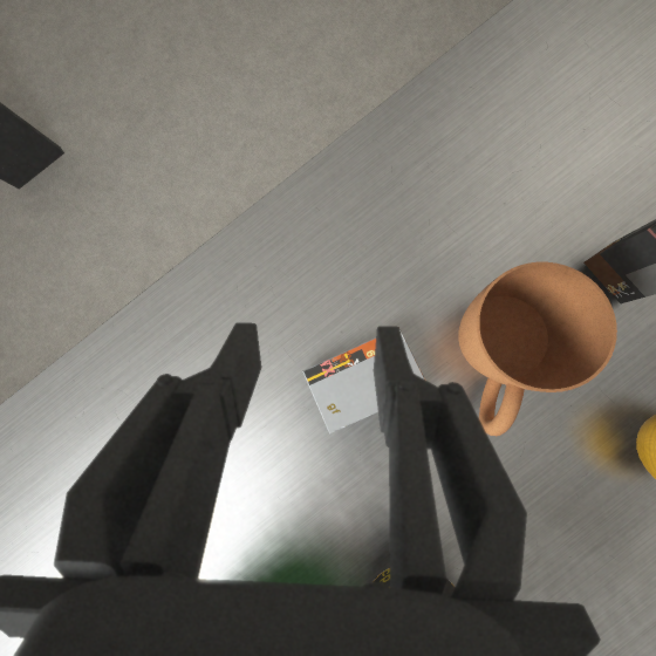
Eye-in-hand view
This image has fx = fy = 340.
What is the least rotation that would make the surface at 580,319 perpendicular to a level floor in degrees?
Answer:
4°
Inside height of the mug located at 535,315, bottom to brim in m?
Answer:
0.060 m
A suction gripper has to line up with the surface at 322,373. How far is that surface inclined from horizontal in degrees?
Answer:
0°
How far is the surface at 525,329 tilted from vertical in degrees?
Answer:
90°
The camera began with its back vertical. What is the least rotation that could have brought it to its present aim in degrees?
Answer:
80°
